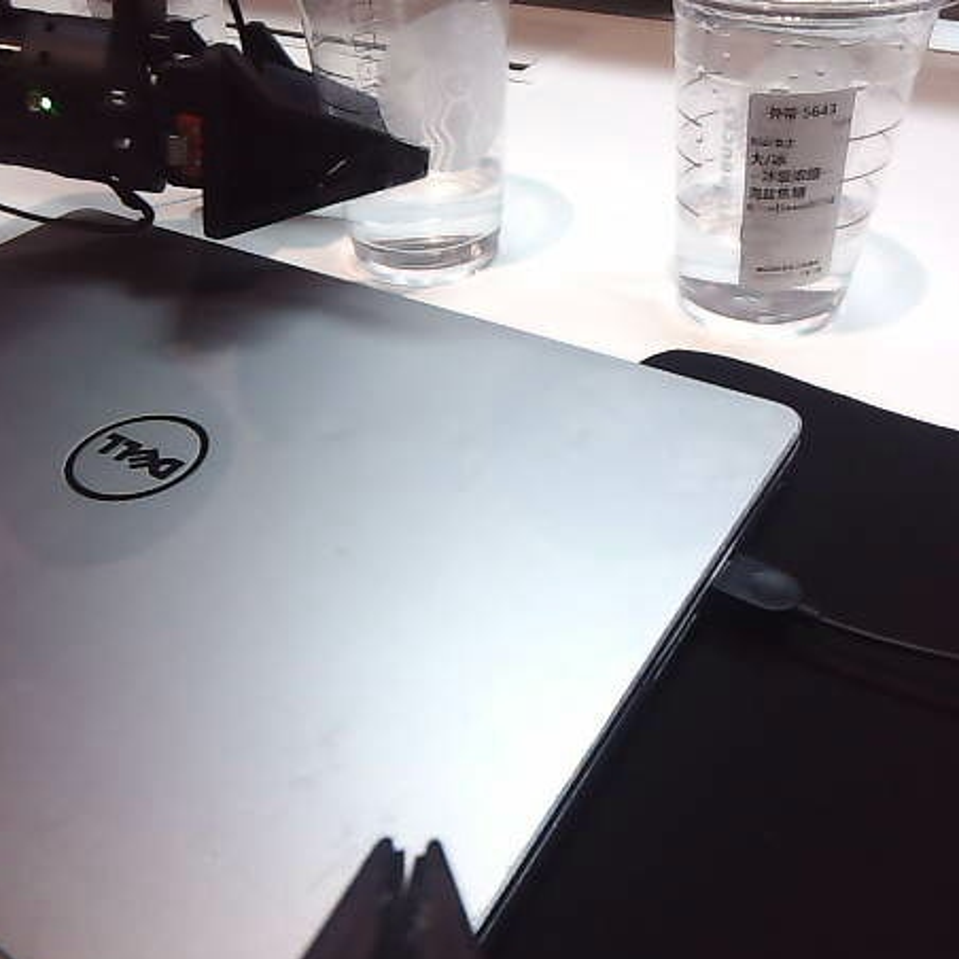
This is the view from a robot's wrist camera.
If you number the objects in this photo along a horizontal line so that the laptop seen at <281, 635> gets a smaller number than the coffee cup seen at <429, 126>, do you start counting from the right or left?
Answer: left
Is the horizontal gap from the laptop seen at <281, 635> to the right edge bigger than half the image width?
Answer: yes
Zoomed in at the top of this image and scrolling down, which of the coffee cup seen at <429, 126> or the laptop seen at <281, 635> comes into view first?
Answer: the coffee cup
